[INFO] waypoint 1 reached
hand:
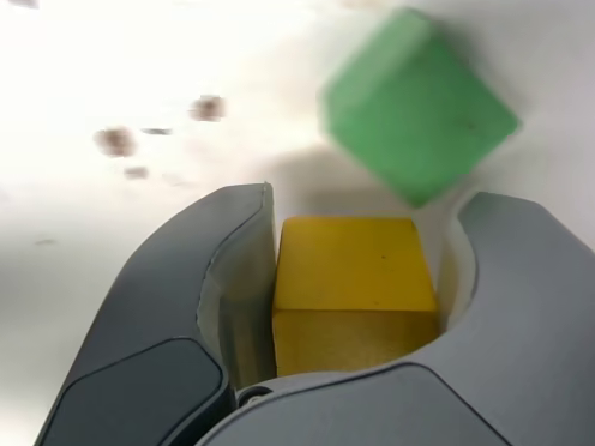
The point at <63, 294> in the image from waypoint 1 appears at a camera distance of 222 mm.
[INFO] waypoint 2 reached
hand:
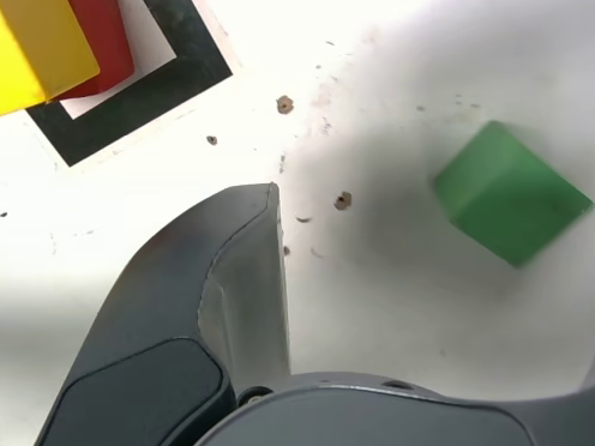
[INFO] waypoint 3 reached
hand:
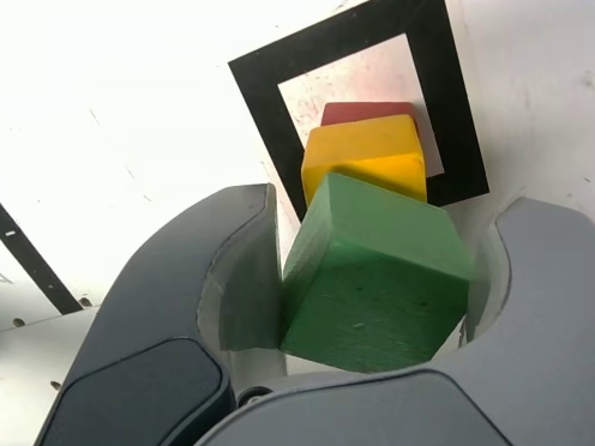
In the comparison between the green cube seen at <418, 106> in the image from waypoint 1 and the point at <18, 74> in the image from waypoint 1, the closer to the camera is the green cube seen at <418, 106> in the image from waypoint 1.
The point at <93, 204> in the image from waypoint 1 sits 195 mm from the camera.
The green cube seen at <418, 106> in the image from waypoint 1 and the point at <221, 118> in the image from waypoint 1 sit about 76 mm from each other.
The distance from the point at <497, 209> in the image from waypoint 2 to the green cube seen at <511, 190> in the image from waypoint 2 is 9 mm.
